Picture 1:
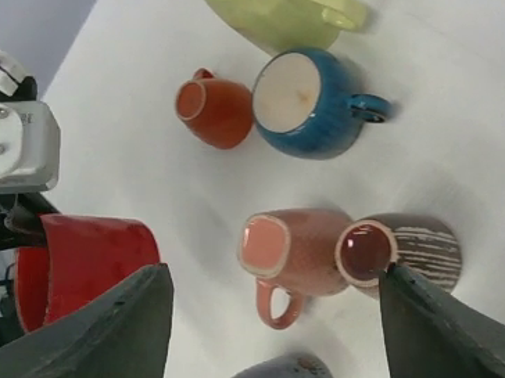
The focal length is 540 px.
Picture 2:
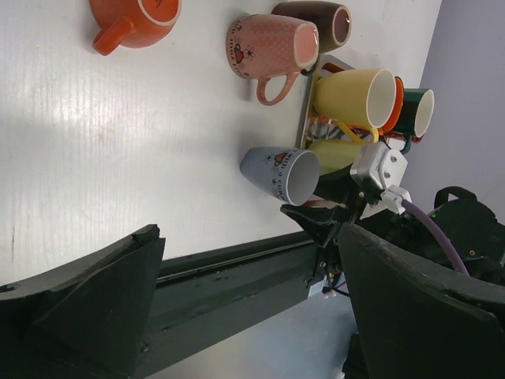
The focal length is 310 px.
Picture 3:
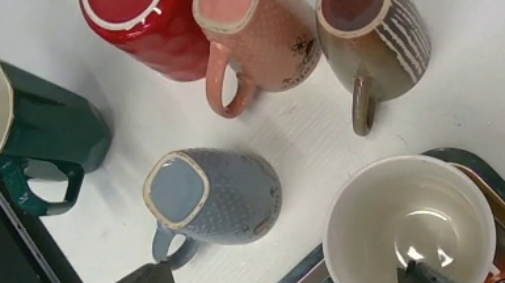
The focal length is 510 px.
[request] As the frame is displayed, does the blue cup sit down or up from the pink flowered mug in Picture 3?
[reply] down
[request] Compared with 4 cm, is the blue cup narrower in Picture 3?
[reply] no
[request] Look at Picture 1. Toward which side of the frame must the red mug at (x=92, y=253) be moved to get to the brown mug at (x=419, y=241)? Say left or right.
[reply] right
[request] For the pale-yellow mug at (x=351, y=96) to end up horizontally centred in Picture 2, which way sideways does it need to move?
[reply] left
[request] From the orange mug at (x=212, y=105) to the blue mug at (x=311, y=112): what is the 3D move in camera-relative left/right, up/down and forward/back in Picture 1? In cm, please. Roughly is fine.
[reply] right by 8 cm, down by 2 cm and back by 8 cm
